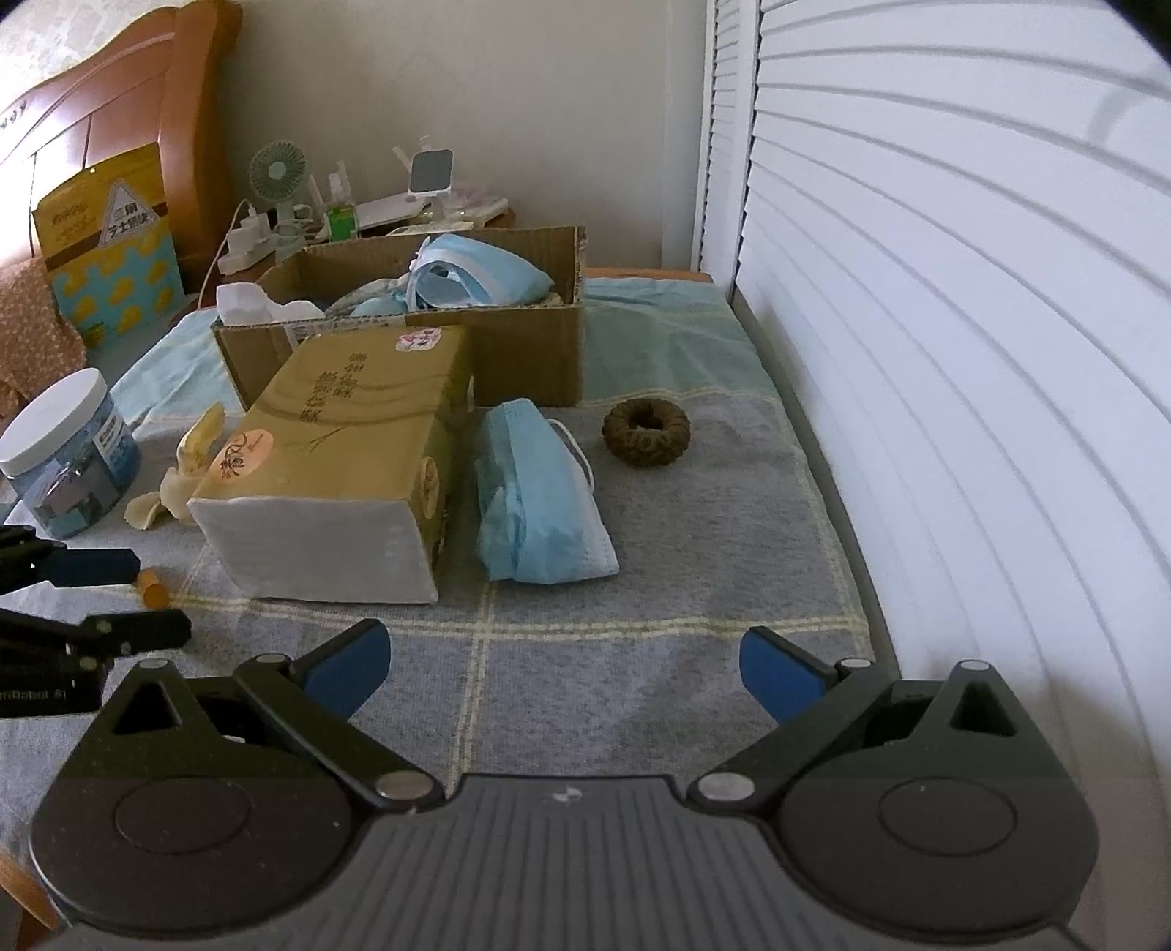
What's the z-distance of the blue face mask at column 539, row 498 from the camera, in millimetres? No need to be exact. Say it as you would aloud. It may not be in the frame, in which case answer 'n/a'. two hundred thirteen millimetres
How wide is the brown scrunchie from the gripper's point of view, in millimetres? No need to be exact. Say it as you would aloud. It may not be in the frame, in which case answer 'n/a'. forty-one millimetres
